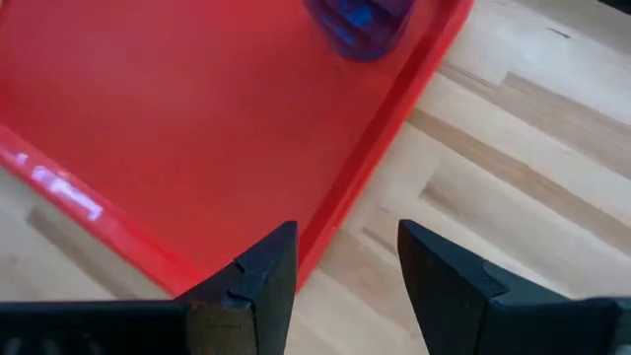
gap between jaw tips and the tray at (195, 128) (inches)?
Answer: The fingertips are 8.5 inches from the tray.
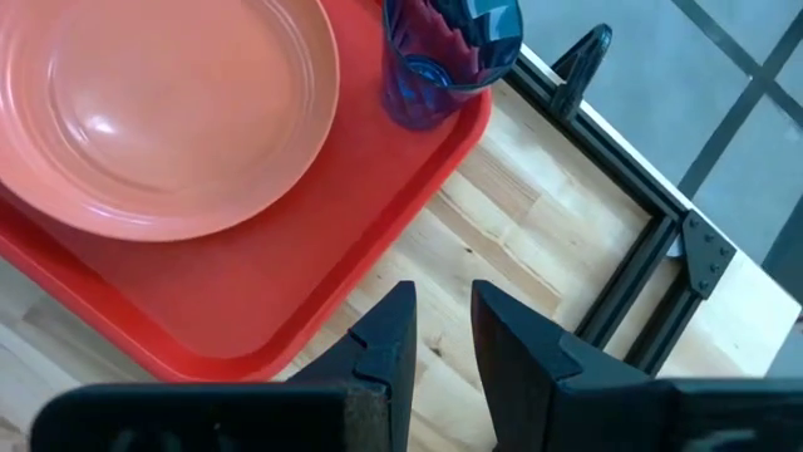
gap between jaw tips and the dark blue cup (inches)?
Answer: The fingertips are 9.9 inches from the dark blue cup.
